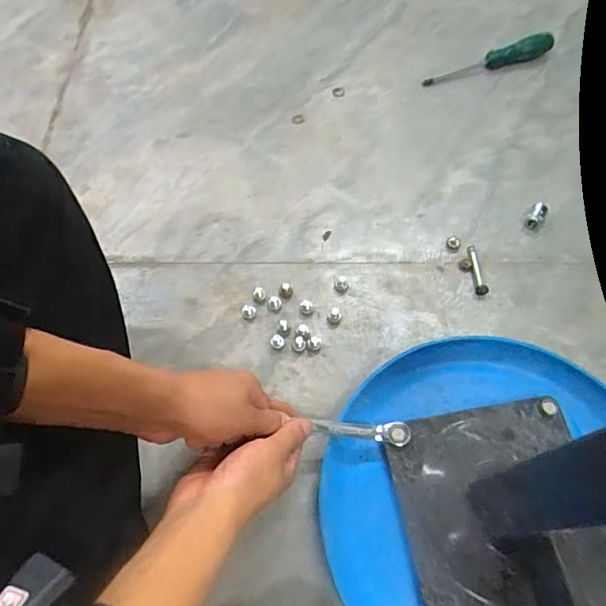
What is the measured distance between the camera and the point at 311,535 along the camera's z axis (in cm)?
42.6

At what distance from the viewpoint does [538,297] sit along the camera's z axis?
0.543m

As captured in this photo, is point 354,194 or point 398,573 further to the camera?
point 354,194

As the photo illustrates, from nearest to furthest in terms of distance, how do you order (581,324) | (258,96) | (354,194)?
(581,324) < (354,194) < (258,96)

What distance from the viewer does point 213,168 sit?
61.4cm

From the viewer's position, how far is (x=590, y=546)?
306 millimetres

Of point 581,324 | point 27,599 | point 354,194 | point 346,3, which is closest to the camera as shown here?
point 27,599

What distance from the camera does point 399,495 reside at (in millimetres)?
423

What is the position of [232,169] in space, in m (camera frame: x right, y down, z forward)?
(-0.085, -0.160, 0.613)

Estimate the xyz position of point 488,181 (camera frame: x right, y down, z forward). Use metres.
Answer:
(0.223, -0.146, 0.612)

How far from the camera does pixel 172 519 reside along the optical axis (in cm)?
32.8

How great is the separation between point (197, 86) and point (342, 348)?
1.351ft

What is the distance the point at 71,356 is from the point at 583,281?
0.505 meters

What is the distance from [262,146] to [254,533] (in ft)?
1.432

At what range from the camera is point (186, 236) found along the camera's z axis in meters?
0.570

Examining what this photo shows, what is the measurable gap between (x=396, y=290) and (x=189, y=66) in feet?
1.420

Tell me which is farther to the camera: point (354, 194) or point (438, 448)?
point (354, 194)

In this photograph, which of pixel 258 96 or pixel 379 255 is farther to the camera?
pixel 258 96

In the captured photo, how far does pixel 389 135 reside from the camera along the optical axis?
0.639 meters

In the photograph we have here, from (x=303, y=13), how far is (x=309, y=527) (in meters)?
0.698

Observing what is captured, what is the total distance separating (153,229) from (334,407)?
28.5 cm

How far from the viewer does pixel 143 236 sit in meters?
0.570

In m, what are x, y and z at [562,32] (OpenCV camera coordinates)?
(0.380, -0.396, 0.744)
